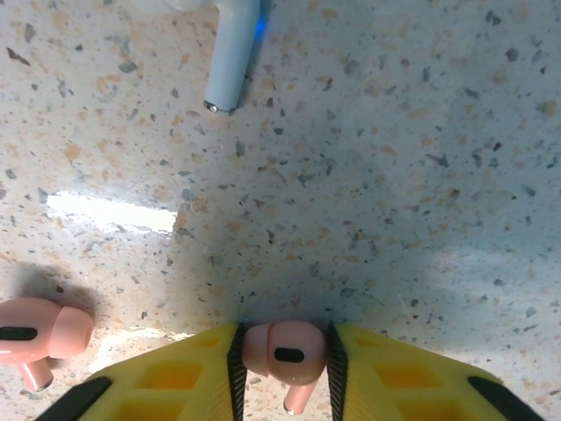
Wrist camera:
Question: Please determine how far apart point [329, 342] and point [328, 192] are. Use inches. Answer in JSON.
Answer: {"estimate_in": 1.5}

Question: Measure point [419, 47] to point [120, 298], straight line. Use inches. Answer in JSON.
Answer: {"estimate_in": 3.5}

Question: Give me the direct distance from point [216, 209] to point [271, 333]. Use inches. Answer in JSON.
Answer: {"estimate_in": 1.3}

